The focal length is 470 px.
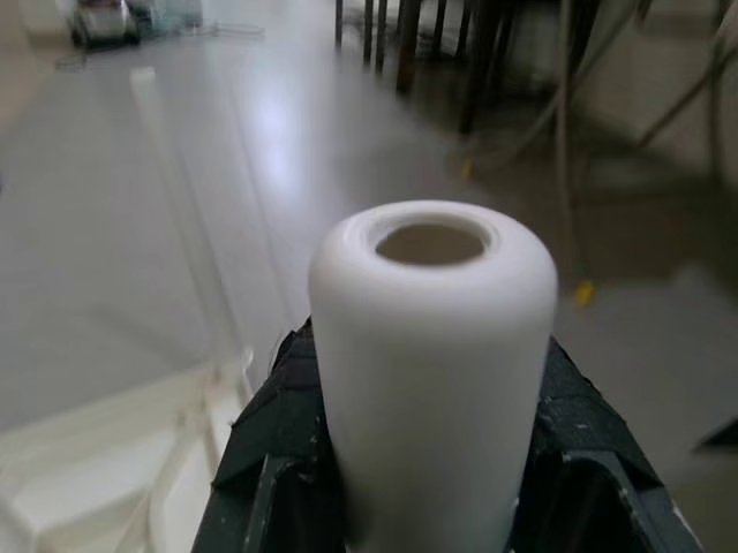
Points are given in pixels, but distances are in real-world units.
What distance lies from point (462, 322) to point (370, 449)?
20mm

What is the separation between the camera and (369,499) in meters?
0.06

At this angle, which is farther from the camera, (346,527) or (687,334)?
(687,334)

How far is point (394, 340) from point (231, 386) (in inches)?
24.45

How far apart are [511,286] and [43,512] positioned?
24.06 inches

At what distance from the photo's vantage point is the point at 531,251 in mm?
64

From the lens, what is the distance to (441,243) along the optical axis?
0.222ft

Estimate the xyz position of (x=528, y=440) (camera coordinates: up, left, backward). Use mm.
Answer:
(-21, -21, -61)

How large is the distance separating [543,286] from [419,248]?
0.058ft

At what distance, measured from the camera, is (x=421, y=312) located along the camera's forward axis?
60mm

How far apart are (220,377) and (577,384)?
2.084 feet

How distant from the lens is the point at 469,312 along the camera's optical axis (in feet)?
0.20

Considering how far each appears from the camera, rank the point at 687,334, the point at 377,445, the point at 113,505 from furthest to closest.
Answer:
the point at 687,334 → the point at 113,505 → the point at 377,445

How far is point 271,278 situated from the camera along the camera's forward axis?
841 millimetres

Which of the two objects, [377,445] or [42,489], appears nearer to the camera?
[377,445]

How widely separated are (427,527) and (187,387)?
2.080ft

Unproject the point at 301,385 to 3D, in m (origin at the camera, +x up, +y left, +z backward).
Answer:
(-0.015, 0.009, -0.065)

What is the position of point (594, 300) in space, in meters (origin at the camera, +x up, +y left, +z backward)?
(-0.043, -0.408, -0.842)

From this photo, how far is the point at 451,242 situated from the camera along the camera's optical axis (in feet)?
0.22

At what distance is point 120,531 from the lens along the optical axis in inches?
19.02

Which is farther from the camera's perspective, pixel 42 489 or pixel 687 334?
pixel 687 334

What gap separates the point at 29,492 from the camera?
510 millimetres

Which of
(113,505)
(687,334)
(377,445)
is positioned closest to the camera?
(377,445)
